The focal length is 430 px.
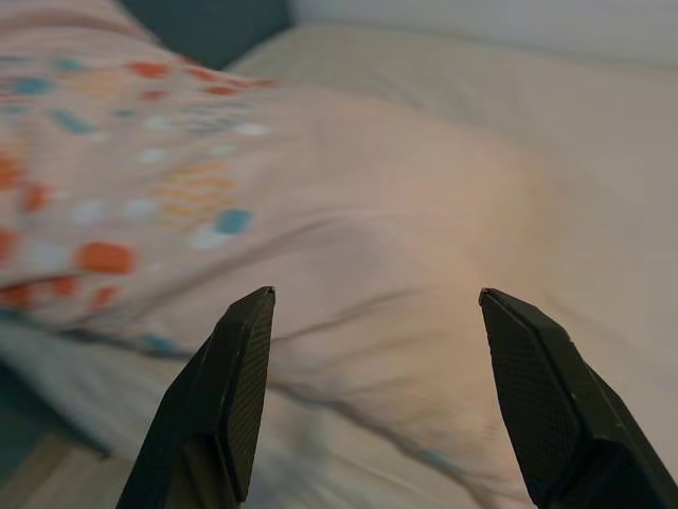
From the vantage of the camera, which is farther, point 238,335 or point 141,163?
point 141,163

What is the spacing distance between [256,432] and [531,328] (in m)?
0.060

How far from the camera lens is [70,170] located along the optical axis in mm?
317

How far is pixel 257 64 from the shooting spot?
802mm

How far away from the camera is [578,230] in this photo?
469mm

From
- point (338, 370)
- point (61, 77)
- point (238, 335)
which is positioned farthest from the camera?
point (61, 77)

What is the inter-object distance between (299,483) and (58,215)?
0.257 m

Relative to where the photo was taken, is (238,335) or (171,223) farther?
(171,223)

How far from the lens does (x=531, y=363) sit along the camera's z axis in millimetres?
84

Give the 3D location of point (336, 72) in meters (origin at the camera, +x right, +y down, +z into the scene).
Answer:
(-0.002, -0.321, 0.784)

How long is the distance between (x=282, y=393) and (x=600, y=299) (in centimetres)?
30.9

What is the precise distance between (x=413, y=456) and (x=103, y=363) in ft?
0.879

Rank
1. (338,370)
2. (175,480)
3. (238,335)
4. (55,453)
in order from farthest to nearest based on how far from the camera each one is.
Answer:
(55,453) > (338,370) > (238,335) > (175,480)

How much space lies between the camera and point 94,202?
11.96 inches

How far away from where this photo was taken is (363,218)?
0.281m

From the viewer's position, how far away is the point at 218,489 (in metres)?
0.074

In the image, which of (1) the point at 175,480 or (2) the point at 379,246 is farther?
(2) the point at 379,246

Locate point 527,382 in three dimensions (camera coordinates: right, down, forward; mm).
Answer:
(38, 27, 86)

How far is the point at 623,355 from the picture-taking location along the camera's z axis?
0.365 meters

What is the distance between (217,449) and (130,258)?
25.5 centimetres

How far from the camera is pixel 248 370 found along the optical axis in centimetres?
8.4

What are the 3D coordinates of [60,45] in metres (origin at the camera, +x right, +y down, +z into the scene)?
(-0.270, -0.199, 0.419)

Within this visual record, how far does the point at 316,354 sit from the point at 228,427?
0.645ft
